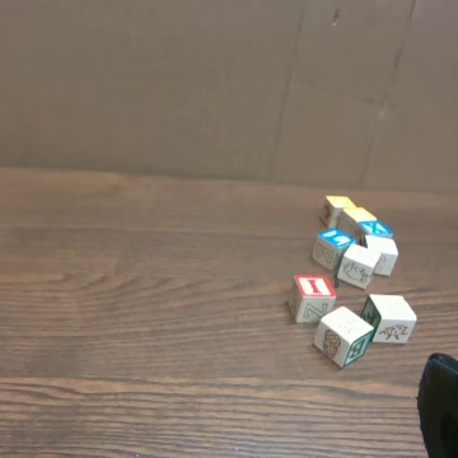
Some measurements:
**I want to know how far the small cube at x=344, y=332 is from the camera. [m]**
0.314

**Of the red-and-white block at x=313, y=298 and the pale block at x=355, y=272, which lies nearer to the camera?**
red-and-white block

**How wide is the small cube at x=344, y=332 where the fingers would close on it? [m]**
0.044

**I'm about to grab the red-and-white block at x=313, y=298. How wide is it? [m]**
0.038

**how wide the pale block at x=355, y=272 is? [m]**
0.029

